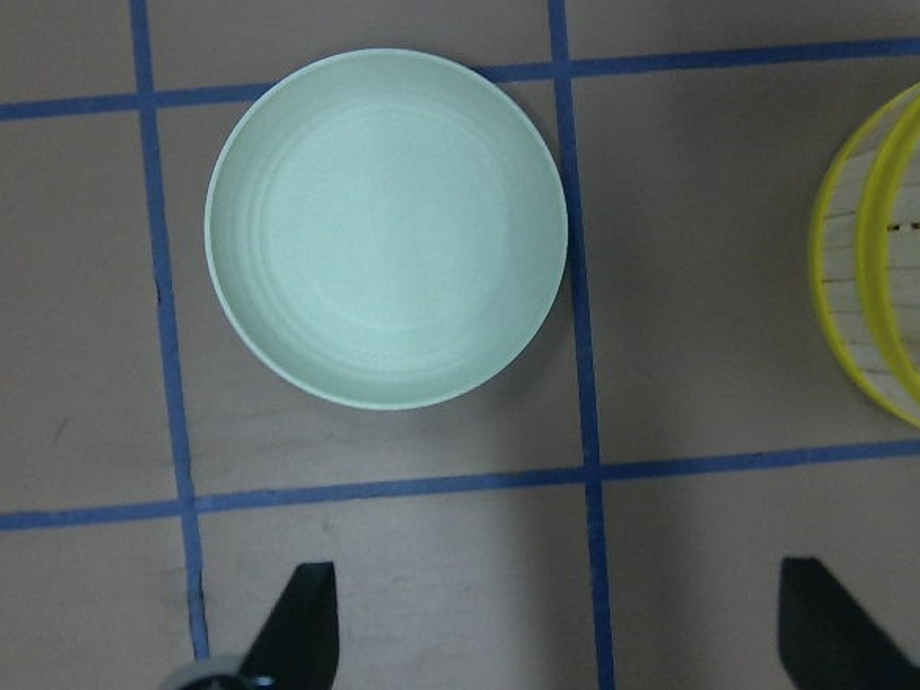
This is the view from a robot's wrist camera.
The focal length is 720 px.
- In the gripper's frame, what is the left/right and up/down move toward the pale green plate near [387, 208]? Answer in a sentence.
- It's 77 mm left and 92 mm up in the gripper's frame.
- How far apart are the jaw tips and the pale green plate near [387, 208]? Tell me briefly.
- 297 mm.
